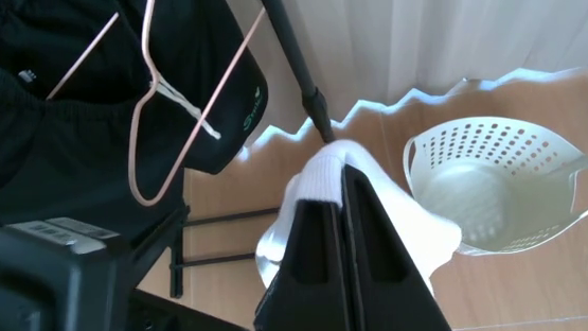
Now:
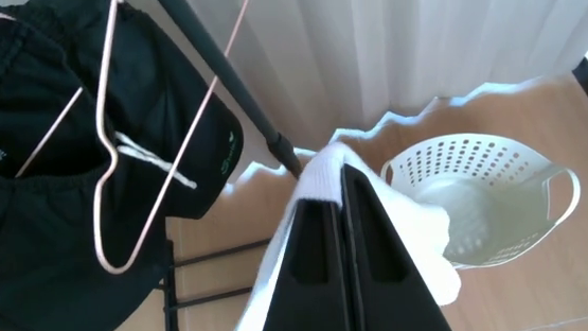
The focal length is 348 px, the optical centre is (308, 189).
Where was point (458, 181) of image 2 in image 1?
[478, 168]
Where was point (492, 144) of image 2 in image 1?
[521, 131]
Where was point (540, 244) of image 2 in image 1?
[555, 239]
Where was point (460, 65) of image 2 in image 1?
[497, 46]
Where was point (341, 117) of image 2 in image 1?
[365, 88]
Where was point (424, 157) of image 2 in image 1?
[448, 138]
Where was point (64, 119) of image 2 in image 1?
[96, 46]
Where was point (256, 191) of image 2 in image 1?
[271, 158]
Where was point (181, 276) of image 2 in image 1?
[189, 236]
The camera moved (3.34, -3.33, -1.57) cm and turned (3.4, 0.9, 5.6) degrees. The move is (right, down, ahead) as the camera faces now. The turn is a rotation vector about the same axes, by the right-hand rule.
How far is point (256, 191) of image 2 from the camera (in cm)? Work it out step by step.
In image 1: (271, 158)
Lens distortion: small
Corrected for the turn = (271, 158) rotated by (-3.4, -0.9, -5.6) degrees = (264, 183)
Shift in x = 264 - 256 = 8 px, too small to triangulate
Depth ~ 144.7 cm
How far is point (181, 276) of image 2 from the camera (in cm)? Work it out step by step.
In image 1: (189, 236)
Lens distortion: small
Corrected for the turn = (189, 236) rotated by (-3.4, -0.9, -5.6) degrees = (188, 269)
Shift in x = 188 - 181 = 7 px, too small to triangulate
Depth ~ 140.1 cm
